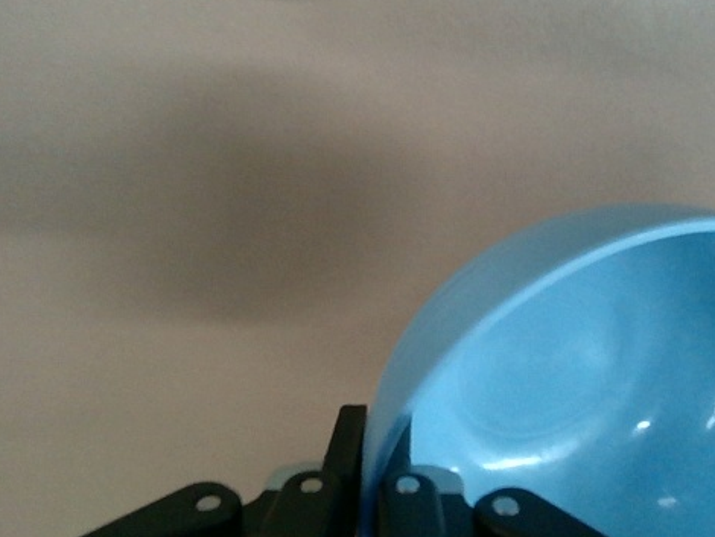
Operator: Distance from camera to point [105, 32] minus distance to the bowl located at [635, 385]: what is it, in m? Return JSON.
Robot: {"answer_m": 0.066}
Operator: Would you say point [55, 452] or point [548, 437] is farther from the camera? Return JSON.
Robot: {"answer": "point [55, 452]"}
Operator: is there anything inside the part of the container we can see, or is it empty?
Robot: looks empty
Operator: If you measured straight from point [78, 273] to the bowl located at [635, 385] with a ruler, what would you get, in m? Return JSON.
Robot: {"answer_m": 0.270}
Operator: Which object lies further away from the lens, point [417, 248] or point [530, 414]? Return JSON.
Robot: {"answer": "point [417, 248]"}
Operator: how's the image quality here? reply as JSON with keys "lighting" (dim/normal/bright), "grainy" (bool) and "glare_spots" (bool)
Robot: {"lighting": "dim", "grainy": true, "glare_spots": true}
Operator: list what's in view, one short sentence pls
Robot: A light blue bowl, black gripper fingers at the bottom edge, and a plain beige surface with a soft shadow on it.
